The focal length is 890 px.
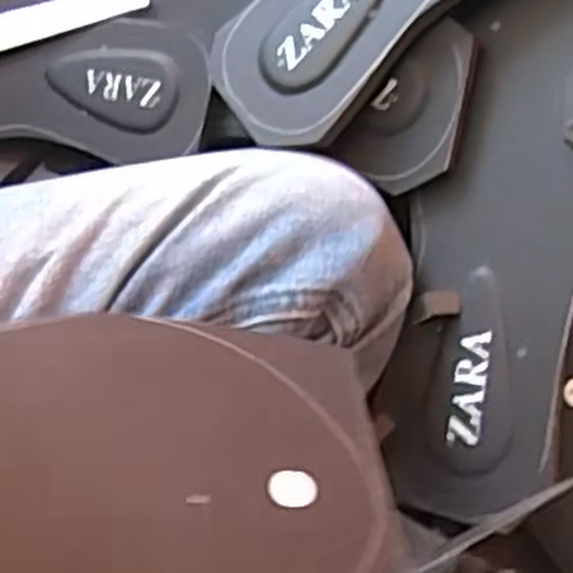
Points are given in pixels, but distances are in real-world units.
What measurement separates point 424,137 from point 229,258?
103 millimetres

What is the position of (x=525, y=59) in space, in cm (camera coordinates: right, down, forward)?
(9.9, -9.5, 36.6)

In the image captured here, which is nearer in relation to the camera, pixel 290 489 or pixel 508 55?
pixel 290 489

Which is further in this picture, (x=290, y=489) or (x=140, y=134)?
(x=140, y=134)

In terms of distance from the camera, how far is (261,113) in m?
0.388

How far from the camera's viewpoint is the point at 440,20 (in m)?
0.364

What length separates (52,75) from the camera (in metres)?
0.448

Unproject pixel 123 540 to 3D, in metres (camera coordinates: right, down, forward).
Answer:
(-0.045, 0.069, 0.250)

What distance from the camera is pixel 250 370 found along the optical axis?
0.916ft

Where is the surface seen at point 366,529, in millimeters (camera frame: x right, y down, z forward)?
(22, 68, 262)

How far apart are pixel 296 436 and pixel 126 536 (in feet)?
0.187

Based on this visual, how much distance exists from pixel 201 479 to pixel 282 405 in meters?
0.033

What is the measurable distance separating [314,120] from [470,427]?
0.141 meters

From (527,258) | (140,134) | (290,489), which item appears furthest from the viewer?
(140,134)

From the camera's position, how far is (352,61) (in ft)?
1.212

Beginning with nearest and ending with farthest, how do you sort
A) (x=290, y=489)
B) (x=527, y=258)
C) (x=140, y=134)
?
(x=290, y=489) → (x=527, y=258) → (x=140, y=134)

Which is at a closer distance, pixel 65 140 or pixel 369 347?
pixel 369 347

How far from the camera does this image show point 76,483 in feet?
0.839

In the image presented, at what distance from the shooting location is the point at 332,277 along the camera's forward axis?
0.340m

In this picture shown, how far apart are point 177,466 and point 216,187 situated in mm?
128

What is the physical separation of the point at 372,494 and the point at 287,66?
198mm

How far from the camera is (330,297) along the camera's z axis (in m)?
0.342

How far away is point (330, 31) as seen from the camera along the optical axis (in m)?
0.376
